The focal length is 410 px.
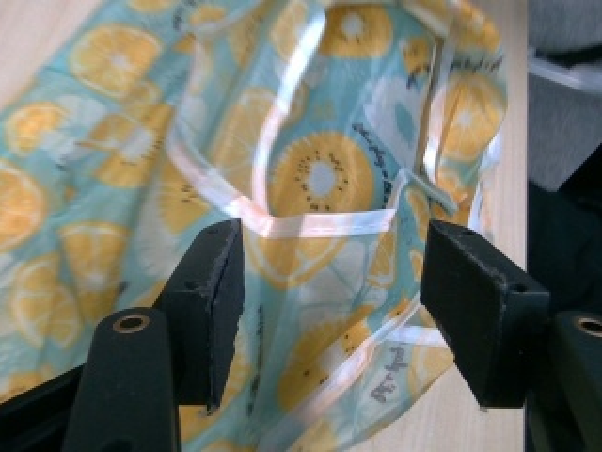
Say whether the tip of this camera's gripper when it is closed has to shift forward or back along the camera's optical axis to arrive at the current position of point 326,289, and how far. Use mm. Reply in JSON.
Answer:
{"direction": "forward", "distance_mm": 40}

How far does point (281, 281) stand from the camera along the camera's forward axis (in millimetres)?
155

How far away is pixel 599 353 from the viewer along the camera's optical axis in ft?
0.193

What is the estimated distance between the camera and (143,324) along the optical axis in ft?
0.218

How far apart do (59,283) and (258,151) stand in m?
0.108

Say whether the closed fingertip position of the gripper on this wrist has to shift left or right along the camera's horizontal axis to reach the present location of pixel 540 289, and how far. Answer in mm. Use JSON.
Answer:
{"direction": "right", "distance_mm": 32}

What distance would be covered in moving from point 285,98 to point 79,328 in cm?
13.6

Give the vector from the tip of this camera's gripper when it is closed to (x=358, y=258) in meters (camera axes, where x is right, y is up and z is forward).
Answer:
(0.013, -0.005, 0.046)

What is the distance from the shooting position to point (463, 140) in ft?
0.670

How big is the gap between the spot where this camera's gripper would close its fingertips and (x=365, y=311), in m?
0.050

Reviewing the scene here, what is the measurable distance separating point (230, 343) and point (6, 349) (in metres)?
0.137

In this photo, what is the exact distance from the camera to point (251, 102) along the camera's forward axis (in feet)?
0.598

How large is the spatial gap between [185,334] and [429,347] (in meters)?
0.114

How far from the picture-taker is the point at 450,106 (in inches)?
8.16

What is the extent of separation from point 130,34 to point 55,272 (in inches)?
5.82

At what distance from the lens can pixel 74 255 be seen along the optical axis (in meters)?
0.185

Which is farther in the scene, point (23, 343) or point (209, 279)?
point (23, 343)

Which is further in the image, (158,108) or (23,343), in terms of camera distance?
(158,108)

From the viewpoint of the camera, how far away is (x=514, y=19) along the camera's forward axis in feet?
1.060

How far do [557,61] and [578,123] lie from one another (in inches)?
8.06

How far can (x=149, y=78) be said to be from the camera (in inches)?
9.11

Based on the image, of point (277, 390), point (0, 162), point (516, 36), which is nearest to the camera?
point (277, 390)

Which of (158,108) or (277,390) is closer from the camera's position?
(277,390)

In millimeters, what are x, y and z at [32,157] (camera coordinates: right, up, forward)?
(-136, 35, 206)

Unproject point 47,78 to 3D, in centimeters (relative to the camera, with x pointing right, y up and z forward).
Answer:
(-13.9, 8.1, 22.2)

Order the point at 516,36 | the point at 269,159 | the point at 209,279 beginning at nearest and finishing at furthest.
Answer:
1. the point at 209,279
2. the point at 269,159
3. the point at 516,36

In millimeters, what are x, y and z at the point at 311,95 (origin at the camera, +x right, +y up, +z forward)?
(5, 61, 189)
